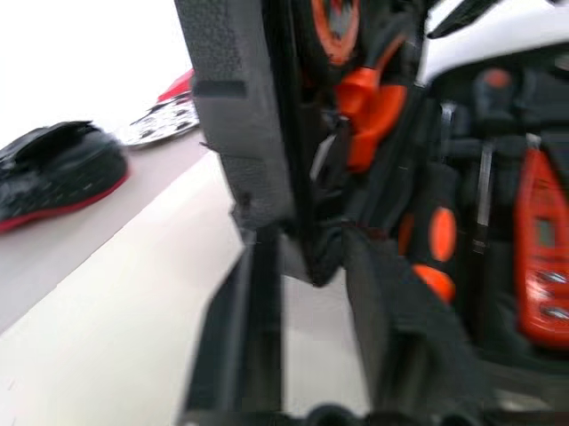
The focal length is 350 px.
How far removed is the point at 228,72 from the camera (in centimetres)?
8.1

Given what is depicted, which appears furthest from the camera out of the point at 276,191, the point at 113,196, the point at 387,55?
the point at 113,196

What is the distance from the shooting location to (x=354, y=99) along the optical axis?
4.72 inches

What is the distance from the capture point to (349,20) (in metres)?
0.106

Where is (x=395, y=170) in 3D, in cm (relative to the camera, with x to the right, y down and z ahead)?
(4.7, -1.8, 14.8)

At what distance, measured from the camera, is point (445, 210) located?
0.141 metres

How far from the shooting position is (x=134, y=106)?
597mm

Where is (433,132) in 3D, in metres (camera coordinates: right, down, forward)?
(0.074, -0.040, 0.174)

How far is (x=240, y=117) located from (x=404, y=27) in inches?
4.14

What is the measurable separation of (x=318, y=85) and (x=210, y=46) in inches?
1.24

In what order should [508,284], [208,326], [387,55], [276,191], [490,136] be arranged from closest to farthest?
1. [208,326]
2. [276,191]
3. [508,284]
4. [387,55]
5. [490,136]

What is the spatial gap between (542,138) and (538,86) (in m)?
0.048

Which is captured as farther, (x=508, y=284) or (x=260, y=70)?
(x=508, y=284)

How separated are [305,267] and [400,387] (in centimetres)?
4.8

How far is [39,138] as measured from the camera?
1.122 ft

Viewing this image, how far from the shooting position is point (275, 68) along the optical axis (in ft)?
0.251

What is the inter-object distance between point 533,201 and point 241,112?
121mm

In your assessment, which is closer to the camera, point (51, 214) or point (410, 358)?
point (410, 358)

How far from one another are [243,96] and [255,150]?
0.014 m

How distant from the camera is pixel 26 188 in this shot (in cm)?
33.3

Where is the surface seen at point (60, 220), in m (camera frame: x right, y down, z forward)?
(-0.222, 0.008, 0.347)

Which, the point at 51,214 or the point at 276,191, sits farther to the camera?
the point at 51,214

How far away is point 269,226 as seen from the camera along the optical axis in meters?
0.097
